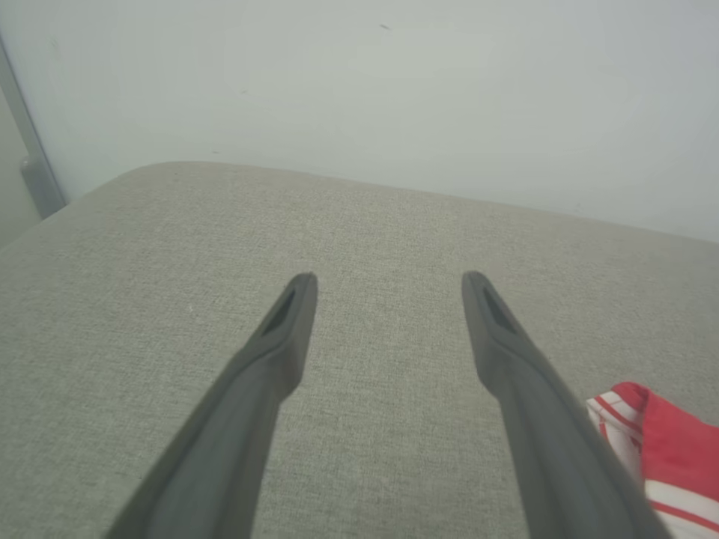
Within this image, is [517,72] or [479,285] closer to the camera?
[479,285]

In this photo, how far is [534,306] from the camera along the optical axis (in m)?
0.29

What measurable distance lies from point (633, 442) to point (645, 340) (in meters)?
0.11

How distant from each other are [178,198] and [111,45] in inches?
15.53

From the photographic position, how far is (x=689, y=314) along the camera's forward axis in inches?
11.46

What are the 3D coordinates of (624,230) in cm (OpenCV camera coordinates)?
(32.1, -4.7, 40.9)

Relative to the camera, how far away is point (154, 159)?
28.02 inches

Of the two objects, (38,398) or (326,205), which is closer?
(38,398)

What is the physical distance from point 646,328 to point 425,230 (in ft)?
0.70

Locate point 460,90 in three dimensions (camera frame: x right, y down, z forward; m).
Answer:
(0.150, -0.267, 0.523)

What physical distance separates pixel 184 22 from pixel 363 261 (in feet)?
1.63

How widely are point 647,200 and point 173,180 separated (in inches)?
28.00

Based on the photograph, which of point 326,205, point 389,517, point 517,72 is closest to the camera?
point 389,517

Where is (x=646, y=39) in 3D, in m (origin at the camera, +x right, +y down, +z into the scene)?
(0.386, -0.312, 0.432)

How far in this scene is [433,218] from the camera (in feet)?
1.32

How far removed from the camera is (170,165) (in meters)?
0.49

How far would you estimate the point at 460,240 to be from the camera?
0.36m

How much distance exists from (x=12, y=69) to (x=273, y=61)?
48.3 cm

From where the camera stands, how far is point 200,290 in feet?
0.94

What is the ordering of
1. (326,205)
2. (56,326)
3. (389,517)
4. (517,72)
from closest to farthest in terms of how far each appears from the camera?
(389,517) < (56,326) < (326,205) < (517,72)

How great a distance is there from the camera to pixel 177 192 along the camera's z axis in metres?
0.42

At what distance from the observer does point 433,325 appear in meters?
0.27

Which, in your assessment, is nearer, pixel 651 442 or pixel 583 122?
pixel 651 442
